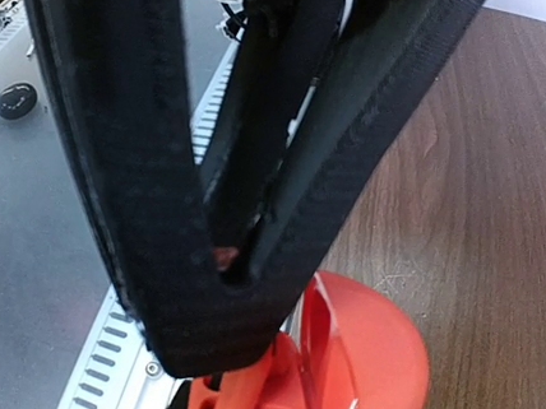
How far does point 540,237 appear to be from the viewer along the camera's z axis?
314 mm

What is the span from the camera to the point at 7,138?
38.6 centimetres

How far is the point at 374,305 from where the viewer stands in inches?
2.91

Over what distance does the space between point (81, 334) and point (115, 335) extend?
2.6 cm

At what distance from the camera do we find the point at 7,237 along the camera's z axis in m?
0.318

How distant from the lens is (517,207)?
33.2 centimetres

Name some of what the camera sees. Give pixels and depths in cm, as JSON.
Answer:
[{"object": "open charging case", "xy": [368, 372], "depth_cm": 6.1}]

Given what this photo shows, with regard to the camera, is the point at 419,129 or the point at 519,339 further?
the point at 419,129

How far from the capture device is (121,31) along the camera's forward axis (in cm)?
3.0

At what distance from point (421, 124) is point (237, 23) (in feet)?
0.818

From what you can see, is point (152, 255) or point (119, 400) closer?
point (152, 255)

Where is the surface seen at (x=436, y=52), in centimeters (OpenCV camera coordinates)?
(2.1, -1.9, 5.0)

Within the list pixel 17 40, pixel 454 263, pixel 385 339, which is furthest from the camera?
pixel 17 40

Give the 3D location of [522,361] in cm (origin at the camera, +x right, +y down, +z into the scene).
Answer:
(17.6, 11.2, 25.8)

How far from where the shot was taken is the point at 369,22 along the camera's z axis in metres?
0.052

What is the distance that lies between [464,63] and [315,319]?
46.5 cm

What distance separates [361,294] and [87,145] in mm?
57

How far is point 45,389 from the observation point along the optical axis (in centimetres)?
24.9
